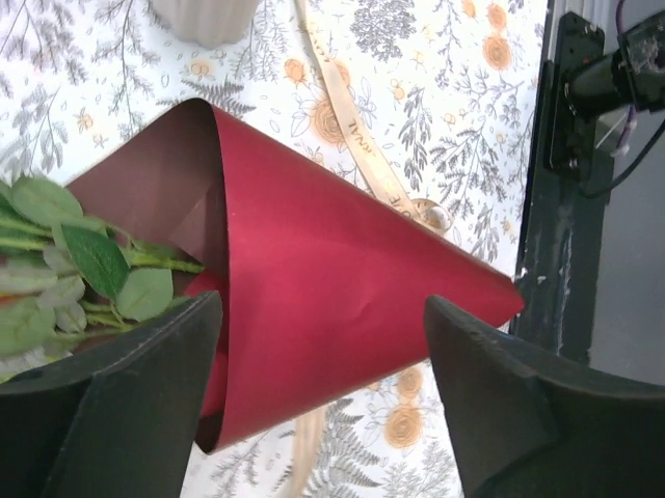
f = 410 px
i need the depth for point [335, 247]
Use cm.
25.2 cm
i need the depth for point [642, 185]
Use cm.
52.7 cm
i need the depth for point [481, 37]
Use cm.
43.6 cm
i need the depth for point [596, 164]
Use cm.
49.6 cm
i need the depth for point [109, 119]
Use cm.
29.9 cm
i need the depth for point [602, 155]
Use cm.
50.0 cm
